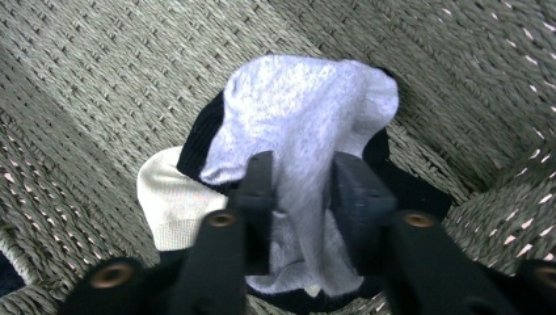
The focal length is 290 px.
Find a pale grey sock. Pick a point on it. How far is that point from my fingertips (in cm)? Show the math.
Where the fingertips would meet: at (299, 179), depth ≈ 11.2 cm
Pale grey sock: at (310, 106), depth ≈ 11.4 cm
Forward = object depth - fingertip depth = 11.4 - 11.2 = 0.2 cm
Right of the fingertips ≈ 0.4 cm
Down from the fingertips ≈ -2.9 cm
Distance = √(forward² + right² + down²) = √(0.2² + 0.4² + (-2.9)²) = 2.9 cm
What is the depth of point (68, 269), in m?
0.175
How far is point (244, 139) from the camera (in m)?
0.134
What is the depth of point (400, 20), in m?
0.175
